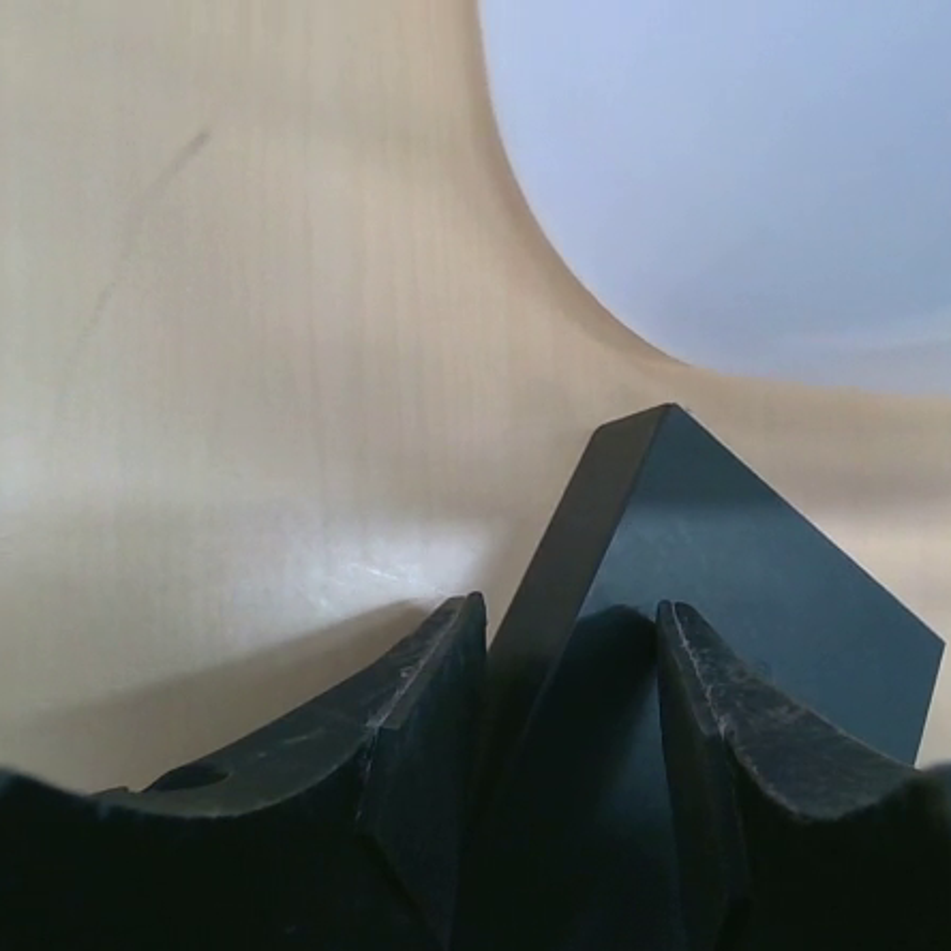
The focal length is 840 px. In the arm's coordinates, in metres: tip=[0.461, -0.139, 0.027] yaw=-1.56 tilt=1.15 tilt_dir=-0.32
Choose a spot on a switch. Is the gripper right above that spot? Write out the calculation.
Switch: pixel (759, 568)
Going straight down, the gripper lands at: (570, 617)
Gap right in the picture ≈ 0.037 m
Gap up in the picture ≈ 0.011 m
Picture right, in the arm's axes = (cos(yaw), sin(yaw)) = (cos(-1.56), sin(-1.56)) = (0.011, -1.000)
Picture up, in the arm's axes = (-sin(yaw), cos(yaw)) = (1.000, 0.011)
Move = gap right × picture right + gap up × picture up = 0.037 × (0.011, -1.000) + 0.011 × (1.000, 0.011) = (0.011, -0.037) m
New position = tip + move = (0.461, -0.139) + (0.011, -0.037) = (0.472, -0.176) m
Length of the move = √(0.011² + (-0.037)²) = 0.039 m
Lined up (within 0.02 m)? 0.039 ≥ 0.02, so no
